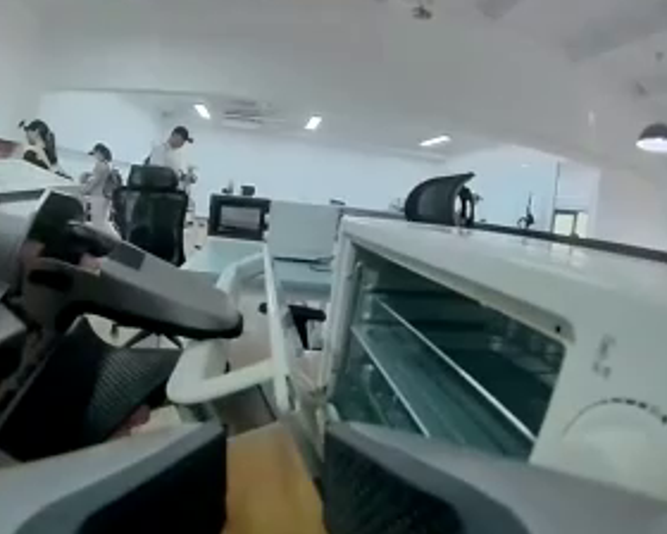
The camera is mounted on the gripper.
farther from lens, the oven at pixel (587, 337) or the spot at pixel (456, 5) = the spot at pixel (456, 5)
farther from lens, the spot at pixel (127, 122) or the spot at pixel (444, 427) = the spot at pixel (127, 122)
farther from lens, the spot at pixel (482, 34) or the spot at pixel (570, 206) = the spot at pixel (570, 206)
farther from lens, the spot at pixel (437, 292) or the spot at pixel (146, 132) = the spot at pixel (146, 132)
